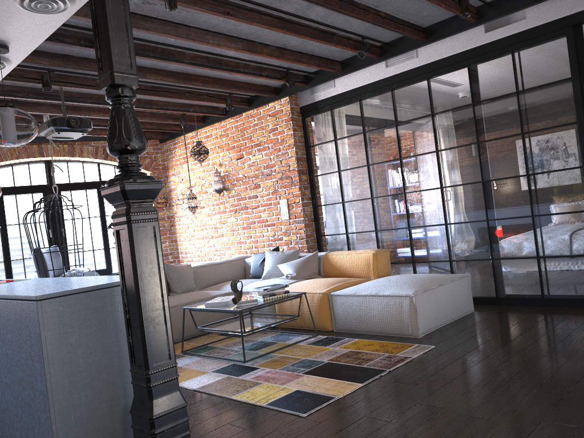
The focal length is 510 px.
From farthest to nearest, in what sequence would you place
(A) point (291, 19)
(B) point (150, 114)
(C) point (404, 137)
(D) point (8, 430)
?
(B) point (150, 114) → (C) point (404, 137) → (A) point (291, 19) → (D) point (8, 430)

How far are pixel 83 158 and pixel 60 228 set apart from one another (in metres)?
1.12

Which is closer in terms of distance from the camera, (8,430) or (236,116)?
(8,430)

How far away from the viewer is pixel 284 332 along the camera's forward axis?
15.2 ft

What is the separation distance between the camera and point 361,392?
9.53 ft

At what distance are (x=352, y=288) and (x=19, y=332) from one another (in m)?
2.87

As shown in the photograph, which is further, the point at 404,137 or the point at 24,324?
the point at 404,137

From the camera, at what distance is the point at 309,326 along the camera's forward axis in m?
4.73

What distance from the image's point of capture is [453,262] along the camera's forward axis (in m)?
5.13

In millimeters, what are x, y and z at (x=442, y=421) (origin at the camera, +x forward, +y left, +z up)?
(2379, -710, -938)

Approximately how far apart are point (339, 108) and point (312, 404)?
13.0 ft

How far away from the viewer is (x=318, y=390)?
3.00 metres

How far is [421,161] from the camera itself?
17.3 feet

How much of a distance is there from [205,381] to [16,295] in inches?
61.2

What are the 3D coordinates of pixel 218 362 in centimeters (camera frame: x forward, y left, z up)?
(394, 57, -109)

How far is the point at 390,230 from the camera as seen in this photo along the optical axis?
221 inches

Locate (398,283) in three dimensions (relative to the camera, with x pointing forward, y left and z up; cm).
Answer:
(436, -92, -52)

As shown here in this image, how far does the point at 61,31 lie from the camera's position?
12.8ft

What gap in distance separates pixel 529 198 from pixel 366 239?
6.08ft

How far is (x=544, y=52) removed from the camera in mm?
4374

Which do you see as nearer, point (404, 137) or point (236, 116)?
point (404, 137)

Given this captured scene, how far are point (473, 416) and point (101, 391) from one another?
1.73 m

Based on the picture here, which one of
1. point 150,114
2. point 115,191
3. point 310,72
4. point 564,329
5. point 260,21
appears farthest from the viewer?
point 150,114
